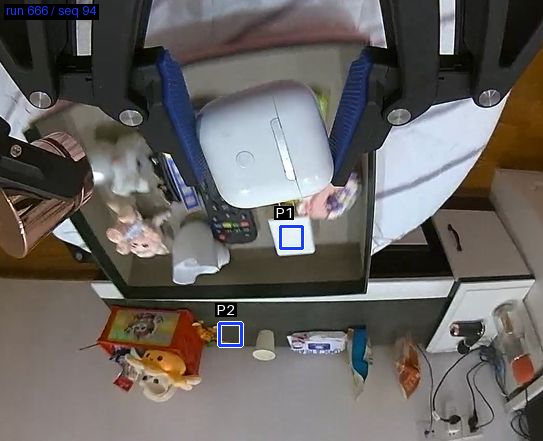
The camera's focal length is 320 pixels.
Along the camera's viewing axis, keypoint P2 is 108 cm out.
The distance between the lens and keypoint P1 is 30 cm.
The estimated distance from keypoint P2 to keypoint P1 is 88 cm.
